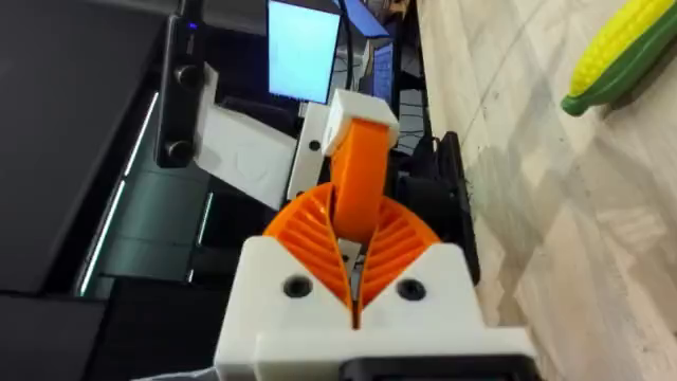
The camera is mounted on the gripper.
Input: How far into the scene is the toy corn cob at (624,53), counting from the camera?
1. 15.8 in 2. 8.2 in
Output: 2.
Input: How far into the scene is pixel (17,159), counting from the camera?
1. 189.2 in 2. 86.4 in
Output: 2.
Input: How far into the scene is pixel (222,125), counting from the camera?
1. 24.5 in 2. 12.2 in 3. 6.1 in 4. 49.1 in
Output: 2.
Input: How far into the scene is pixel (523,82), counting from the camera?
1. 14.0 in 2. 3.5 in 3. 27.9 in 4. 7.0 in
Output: 1.
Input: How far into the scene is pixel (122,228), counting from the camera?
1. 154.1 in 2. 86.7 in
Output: 1.
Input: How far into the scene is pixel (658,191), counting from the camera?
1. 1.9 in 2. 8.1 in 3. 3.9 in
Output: 2.
